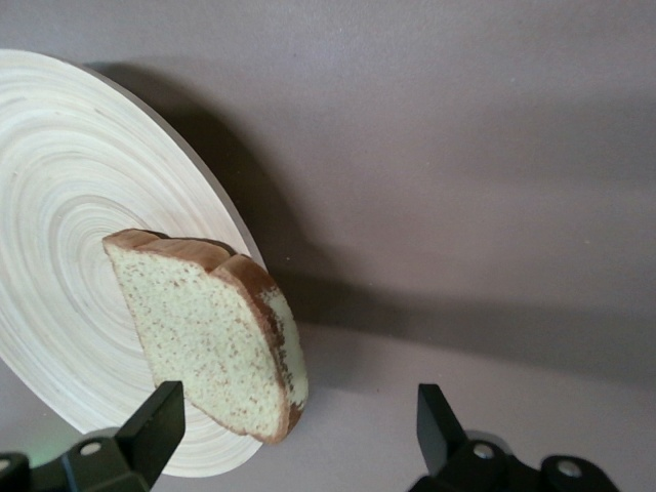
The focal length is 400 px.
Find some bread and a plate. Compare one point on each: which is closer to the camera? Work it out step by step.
Bread: at (215, 323), depth ≈ 19.9 cm
Plate: at (94, 166), depth ≈ 24.0 cm
Compare the depths: 19.9 < 24.0
Closer to the camera: bread
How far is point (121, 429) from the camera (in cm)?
11.5
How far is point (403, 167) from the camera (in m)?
0.19
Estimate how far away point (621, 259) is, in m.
0.17
